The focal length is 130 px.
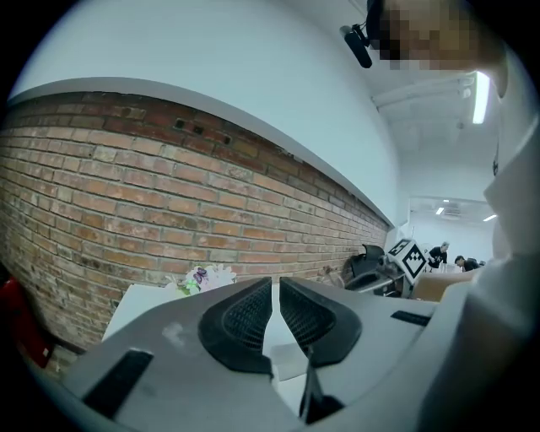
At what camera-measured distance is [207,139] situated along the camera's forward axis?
413mm

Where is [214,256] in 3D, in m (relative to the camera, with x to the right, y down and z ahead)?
(-0.229, 0.166, 0.479)

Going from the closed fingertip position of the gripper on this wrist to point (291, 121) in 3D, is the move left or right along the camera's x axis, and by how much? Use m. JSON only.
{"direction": "right", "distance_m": 0.071}

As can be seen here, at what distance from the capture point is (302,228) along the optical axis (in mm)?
708

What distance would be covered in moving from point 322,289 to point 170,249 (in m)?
0.516

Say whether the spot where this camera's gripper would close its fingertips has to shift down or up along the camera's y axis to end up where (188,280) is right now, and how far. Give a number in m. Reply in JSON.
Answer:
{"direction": "down", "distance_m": 0.117}

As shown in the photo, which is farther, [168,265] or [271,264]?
[271,264]

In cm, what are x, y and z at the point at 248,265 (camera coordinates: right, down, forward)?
(-10.5, 22.8, 56.0)

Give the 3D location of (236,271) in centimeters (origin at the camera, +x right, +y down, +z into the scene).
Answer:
(-15.5, 24.8, 53.3)

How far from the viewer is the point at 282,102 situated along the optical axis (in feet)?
1.315

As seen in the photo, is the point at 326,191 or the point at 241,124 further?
the point at 326,191

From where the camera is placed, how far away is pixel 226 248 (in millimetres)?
502

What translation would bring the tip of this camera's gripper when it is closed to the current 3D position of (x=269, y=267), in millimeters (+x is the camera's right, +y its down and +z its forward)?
(-17, 207, 512)

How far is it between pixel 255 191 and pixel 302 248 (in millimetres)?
432

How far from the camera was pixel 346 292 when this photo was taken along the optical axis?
74 mm

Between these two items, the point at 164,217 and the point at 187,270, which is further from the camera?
the point at 187,270

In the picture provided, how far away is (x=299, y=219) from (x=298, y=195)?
0.133m

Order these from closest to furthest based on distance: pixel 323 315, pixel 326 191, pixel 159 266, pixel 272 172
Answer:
pixel 323 315
pixel 159 266
pixel 272 172
pixel 326 191

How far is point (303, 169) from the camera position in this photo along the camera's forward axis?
66.5 centimetres

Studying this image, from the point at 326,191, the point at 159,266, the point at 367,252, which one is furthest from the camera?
the point at 367,252

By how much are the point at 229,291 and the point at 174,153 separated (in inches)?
19.79

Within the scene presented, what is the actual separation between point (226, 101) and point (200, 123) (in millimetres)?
156

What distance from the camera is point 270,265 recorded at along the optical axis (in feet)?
2.045

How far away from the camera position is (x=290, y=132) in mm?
436

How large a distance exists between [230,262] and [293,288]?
0.492 m

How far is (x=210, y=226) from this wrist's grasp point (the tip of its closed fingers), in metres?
0.426

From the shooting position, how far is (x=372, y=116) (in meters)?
0.945
